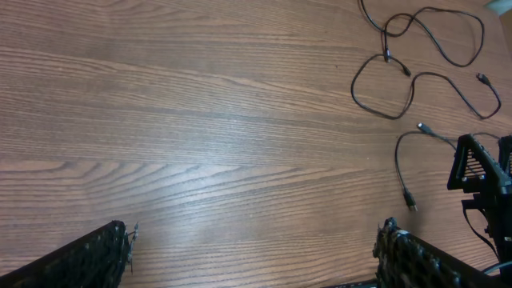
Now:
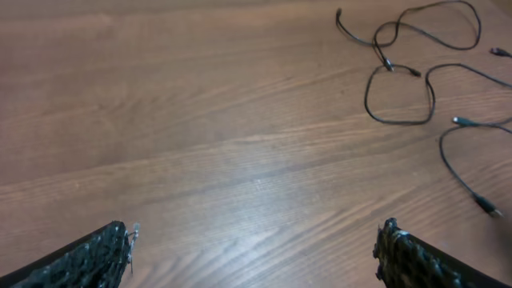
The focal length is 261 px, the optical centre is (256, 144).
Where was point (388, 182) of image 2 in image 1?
[343, 158]
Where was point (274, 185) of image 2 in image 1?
[246, 129]
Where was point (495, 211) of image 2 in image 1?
[414, 206]
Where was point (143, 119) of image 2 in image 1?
[141, 25]
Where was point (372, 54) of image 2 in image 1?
[377, 40]
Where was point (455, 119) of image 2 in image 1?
[420, 125]
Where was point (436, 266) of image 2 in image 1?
on the gripper
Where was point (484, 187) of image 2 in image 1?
[415, 186]
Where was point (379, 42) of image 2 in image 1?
[388, 30]
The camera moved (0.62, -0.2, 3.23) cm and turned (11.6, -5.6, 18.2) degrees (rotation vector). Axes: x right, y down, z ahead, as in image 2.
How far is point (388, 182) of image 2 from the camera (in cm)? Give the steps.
Same point in image 1: (343, 158)
Lens distortion: small
With the camera's turn undone = (343, 158) rotated by (-11.6, 5.6, -18.2) degrees = (383, 179)
Disparity in x = 383 - 388 = -5 px, too small to triangulate
Estimated depth ~ 45.3 cm
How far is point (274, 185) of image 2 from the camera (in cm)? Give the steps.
Same point in image 1: (246, 129)
Lens distortion: small
With the camera's turn undone = (246, 129) rotated by (-11.6, 5.6, -18.2) degrees = (275, 181)
Disparity in y = 181 - 185 = -4 px, too small to triangulate
Estimated depth ~ 42.4 cm
